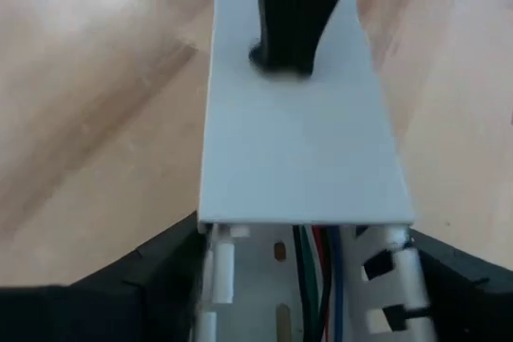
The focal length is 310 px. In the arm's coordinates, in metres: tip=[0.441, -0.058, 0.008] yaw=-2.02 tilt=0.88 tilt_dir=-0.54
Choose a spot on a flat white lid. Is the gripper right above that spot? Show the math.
Flat white lid: pixel (300, 142)
Spot straight below the gripper: (288, 225)
Offset right in the picture: about -0.004 m
Offset up in the picture: about 0.007 m
Picture right, in the arm's axes = (cos(yaw), sin(yaw)) = (cos(-2.02), sin(-2.02)) = (-0.434, -0.901)
Picture up, in the arm's axes = (-sin(yaw), cos(yaw)) = (0.901, -0.434)
Move = offset right * picture right + offset up * picture up = -0.004 * (-0.434, -0.901) + 0.007 * (0.901, -0.434) = (0.008, 0.001) m
Goal = tip + move = (0.441, -0.058) + (0.008, 0.001) = (0.449, -0.057) m
Length of the move = sqrt(0.008^2 + 0.001^2) = 0.008 m
Lined up (within 0.02 m)? 0.008 < 0.02, so yes
